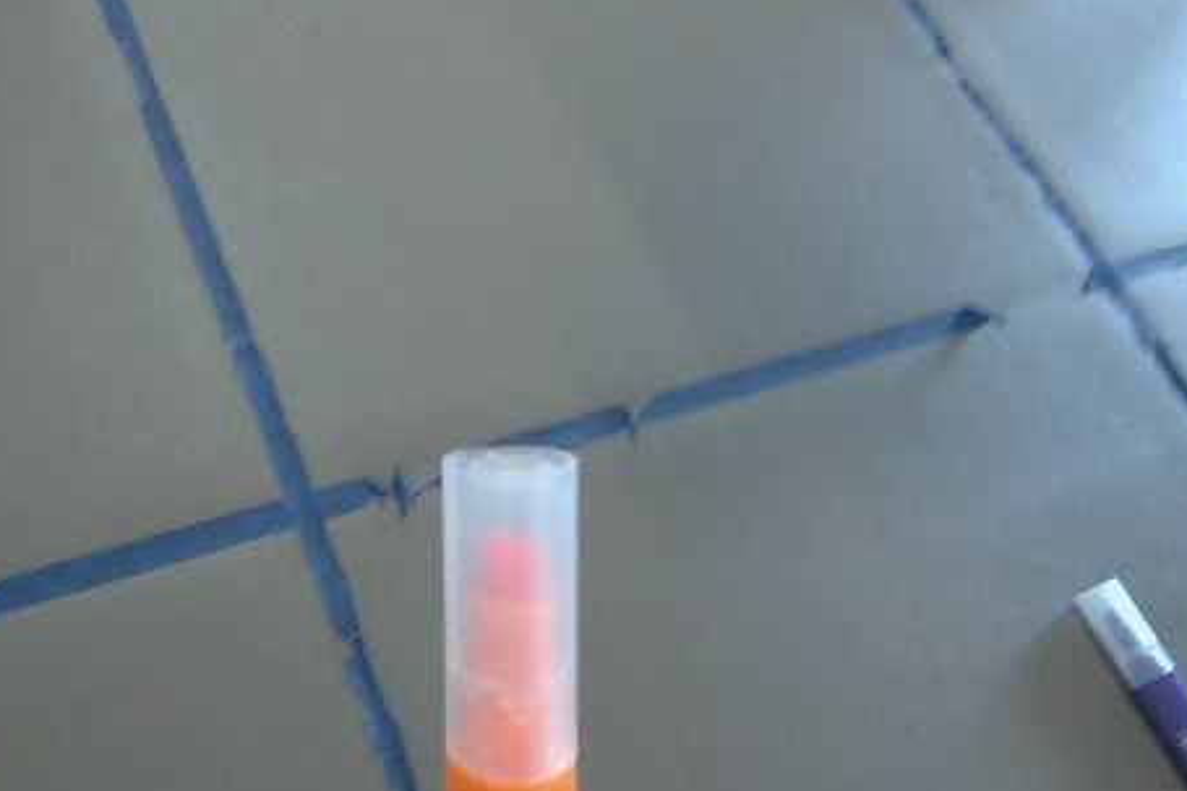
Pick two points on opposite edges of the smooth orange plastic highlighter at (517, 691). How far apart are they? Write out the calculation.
True size ≈ 1.4 cm
Edges: (448, 692), (576, 691)
Apparent size = √((576 - 448)² + (692 - 691)²) = 128 px
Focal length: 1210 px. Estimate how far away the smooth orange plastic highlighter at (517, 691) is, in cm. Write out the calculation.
Depth = focal length · true size / apparent size = 1210 · 1.4 / 128 = 13.2 cm
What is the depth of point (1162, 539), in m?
0.477
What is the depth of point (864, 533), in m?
0.435
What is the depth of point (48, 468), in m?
0.358
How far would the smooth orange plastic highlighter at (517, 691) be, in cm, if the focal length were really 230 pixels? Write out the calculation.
Depth = focal length · true size / apparent size = 230 · 1.4 / 128 = 2.5 cm
